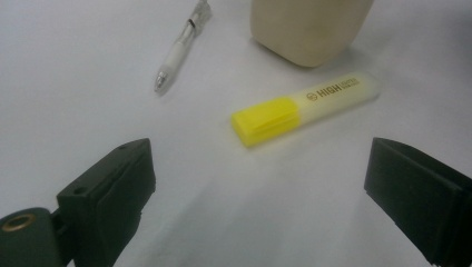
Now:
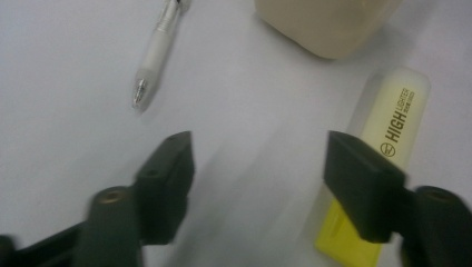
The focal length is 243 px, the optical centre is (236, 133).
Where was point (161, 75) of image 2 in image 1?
[177, 73]
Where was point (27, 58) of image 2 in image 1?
[78, 58]
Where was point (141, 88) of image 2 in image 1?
[162, 78]
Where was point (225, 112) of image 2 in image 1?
[224, 99]
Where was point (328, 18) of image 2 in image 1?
[302, 33]
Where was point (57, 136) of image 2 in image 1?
[95, 107]
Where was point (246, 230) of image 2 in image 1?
[236, 177]
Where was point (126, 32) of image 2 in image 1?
[152, 45]
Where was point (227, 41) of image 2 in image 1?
[229, 54]
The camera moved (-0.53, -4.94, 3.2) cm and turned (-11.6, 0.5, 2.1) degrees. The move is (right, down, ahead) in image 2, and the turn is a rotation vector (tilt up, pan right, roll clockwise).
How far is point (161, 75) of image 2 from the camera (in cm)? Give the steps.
In image 1: (177, 73)
Lens distortion: small
Without the rotation = (177, 73) rotated by (11.6, -0.5, -2.1) degrees = (167, 20)
Disparity in y = 20 - 75 = -55 px
Pixels from centre = 20 - 133 = -113 px
Depth = (focal length × move down - pixels from centre × move ahead) / disparity = (243 × (-4.94) - (-113) × 3.2) / (-55) = (-1200.42 - (-361.6)) / (-55) = -838.82 / (-55) = 15.3 cm
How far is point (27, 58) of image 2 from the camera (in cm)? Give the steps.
In image 1: (78, 58)
Lens distortion: small
Without the rotation = (78, 58) rotated by (11.6, -0.5, -2.1) degrees = (57, 6)
Disparity in y = 6 - 58 = -52 px
Pixels from centre = 6 - 133 = -127 px
Depth = (focal length × move down - pixels from centre × move ahead) / disparity = (243 × (-4.94) - (-127) × 3.2) / (-52) = (-1200.42 - (-406.4)) / (-52) = -794.02 / (-52) = 15.3 cm
